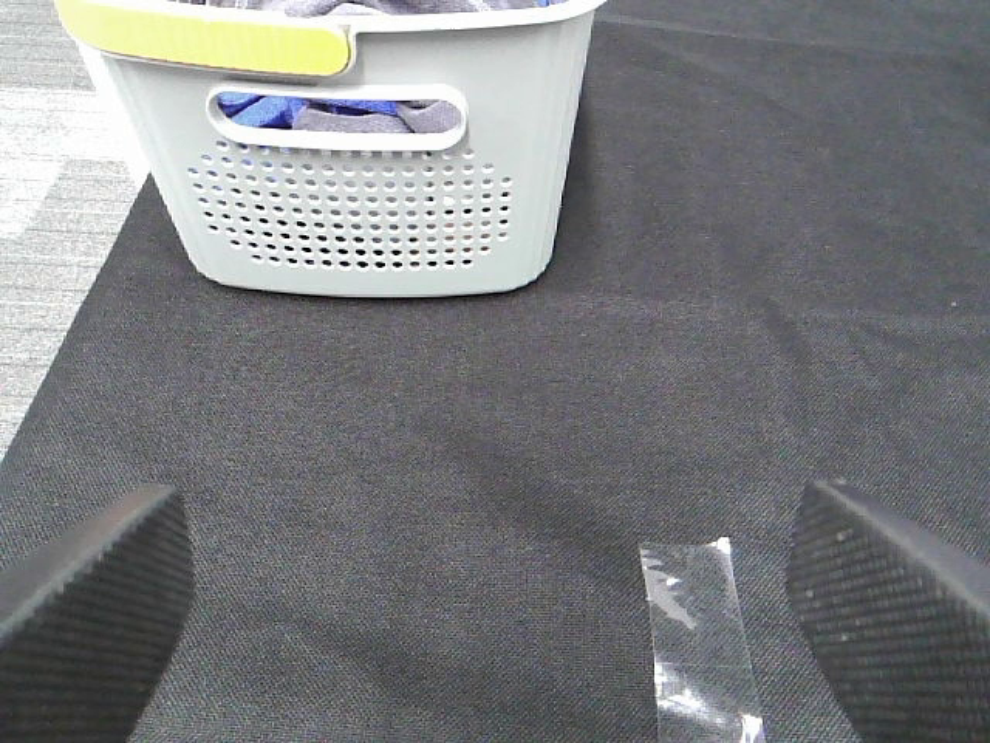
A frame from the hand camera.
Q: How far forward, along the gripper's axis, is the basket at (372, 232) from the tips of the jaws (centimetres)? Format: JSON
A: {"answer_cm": 31.3}
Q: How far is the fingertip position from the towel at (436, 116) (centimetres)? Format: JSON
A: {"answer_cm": 28.3}
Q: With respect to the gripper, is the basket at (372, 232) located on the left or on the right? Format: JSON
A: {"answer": "left"}
